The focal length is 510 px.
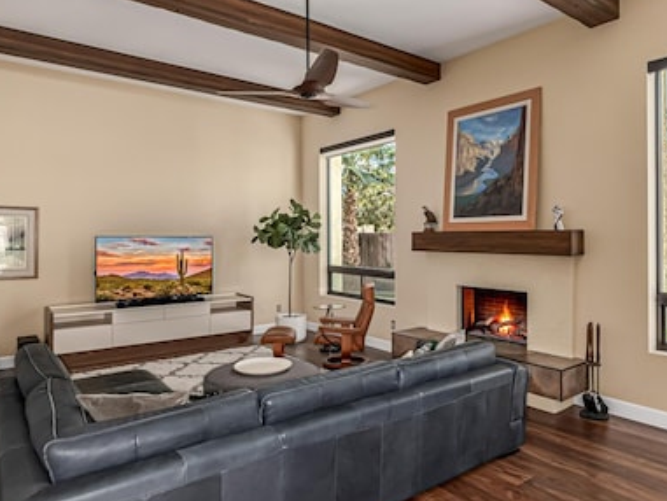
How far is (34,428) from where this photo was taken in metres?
2.07

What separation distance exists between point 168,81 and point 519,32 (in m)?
3.70

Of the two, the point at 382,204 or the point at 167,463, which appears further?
the point at 382,204

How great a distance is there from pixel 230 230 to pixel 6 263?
259cm

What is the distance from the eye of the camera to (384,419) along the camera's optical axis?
2.55m

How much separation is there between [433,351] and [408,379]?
0.53 m

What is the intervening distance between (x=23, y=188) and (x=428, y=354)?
197 inches

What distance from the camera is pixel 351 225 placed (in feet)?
23.4

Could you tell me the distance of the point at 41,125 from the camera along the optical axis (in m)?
5.89

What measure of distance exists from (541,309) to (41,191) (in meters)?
5.44

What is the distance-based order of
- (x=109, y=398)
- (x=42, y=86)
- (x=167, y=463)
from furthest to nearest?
(x=42, y=86)
(x=109, y=398)
(x=167, y=463)

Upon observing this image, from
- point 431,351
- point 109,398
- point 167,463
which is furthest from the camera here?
point 431,351

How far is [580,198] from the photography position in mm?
4148

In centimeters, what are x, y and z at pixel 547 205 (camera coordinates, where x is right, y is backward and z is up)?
(193, -443, 40)

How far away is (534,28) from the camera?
4.49 metres

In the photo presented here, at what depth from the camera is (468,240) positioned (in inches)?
193

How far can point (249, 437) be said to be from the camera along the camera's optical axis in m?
2.15

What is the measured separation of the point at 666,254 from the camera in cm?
369

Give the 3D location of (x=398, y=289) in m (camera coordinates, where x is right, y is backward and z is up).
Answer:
(0.80, -6.14, -0.47)

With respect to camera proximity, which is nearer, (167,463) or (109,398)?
(167,463)

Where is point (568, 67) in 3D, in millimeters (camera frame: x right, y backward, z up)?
(2018, -4213, 1569)

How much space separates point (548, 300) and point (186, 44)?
4196mm

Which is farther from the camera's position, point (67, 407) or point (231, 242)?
point (231, 242)
